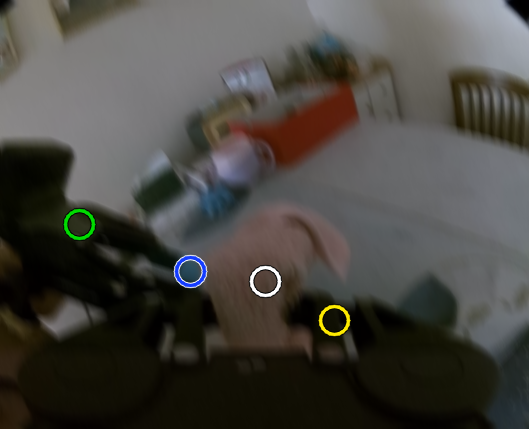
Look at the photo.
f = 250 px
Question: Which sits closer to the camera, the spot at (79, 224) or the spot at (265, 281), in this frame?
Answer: the spot at (265, 281)

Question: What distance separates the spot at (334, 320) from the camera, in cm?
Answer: 7.4 centimetres

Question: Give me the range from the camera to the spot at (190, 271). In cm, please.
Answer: 18.5 centimetres

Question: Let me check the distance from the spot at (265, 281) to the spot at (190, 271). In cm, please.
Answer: 11.0 centimetres

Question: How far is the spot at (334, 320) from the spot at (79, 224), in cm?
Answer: 20.4 centimetres

